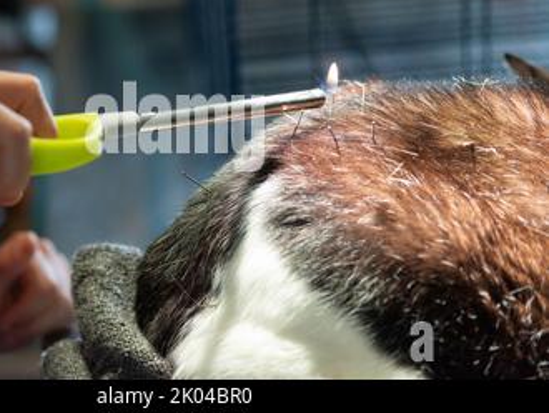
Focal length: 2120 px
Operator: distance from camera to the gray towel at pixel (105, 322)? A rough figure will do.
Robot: Roughly 1.18 m.
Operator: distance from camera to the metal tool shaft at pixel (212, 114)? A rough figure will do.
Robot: Roughly 1.17 m.
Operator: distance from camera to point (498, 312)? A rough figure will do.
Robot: Roughly 1.09 m.
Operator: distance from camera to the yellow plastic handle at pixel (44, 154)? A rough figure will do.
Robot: Roughly 1.13 m.
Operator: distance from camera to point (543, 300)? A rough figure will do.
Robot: Roughly 1.09 m.
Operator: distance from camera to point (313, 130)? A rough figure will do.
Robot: Roughly 1.20 m.
